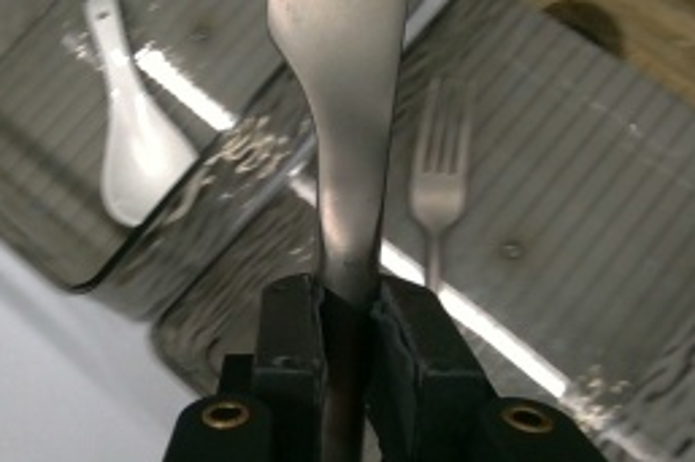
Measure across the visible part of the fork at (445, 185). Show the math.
Physical span: about 2.5 cm
Endpoints: (409, 182), (466, 187)
Apparent span = sqrt((466 - 409)^2 + (187 - 182)^2) = 57 px
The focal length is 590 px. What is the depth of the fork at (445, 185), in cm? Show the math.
Depth = focal length * physical span / apparent span = 590 * 2.5 / 57 = 25.9 cm
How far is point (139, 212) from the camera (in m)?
0.259
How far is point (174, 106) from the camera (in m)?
0.281
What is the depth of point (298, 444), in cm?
7.5
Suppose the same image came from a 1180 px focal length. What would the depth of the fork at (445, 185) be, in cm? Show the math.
Depth = focal length * physical span / apparent span = 1180 * 2.5 / 57 = 51.8 cm
